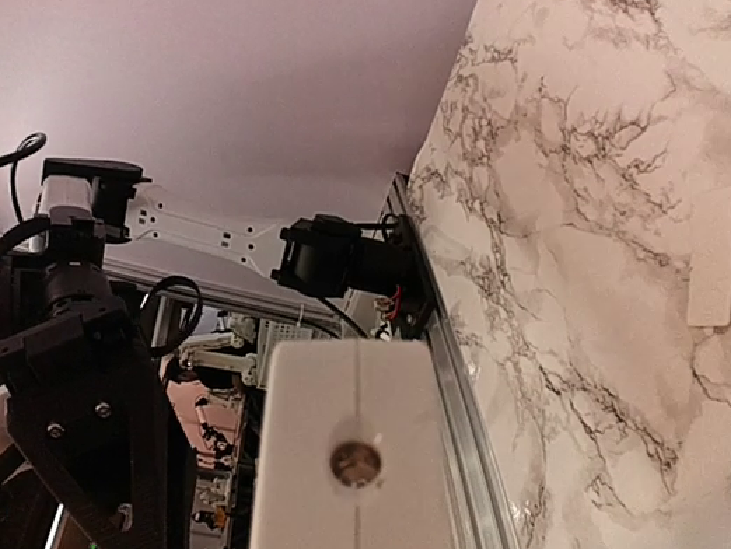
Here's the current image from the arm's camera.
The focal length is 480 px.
Question: So how far away from us is the surface at 376,41 in this picture (centimeters)?
Answer: around 59.9 centimetres

Question: depth from camera for the surface at 24,391
[centimeters]
Answer: around 15.4 centimetres

Question: Need depth of the surface at 28,314 from the camera. [centimeters]
Answer: around 22.0 centimetres

Question: In this picture, how far from the camera is the surface at 213,263 (centimeters)?
Answer: around 78.3 centimetres

